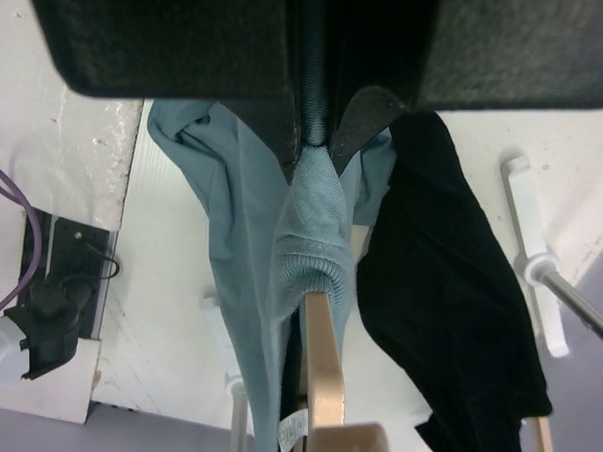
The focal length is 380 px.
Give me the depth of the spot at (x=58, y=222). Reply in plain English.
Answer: Its depth is about 0.519 m.
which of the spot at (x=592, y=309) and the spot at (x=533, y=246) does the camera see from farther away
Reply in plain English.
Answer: The spot at (x=533, y=246) is more distant.
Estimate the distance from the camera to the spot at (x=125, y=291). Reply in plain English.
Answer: The spot at (x=125, y=291) sits about 0.580 m away.
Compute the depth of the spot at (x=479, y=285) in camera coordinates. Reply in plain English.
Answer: It's 0.339 m away.
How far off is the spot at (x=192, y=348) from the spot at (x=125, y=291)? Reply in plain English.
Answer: Looks like 0.146 m.
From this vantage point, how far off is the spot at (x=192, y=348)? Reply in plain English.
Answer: Roughly 0.631 m from the viewpoint.
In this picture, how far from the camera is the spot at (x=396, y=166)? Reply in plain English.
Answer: 0.492 m, roughly.
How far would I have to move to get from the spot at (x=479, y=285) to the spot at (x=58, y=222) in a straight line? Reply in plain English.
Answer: Roughly 0.533 m in a straight line.
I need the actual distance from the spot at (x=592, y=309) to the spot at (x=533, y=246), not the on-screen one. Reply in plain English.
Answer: Approximately 0.112 m.
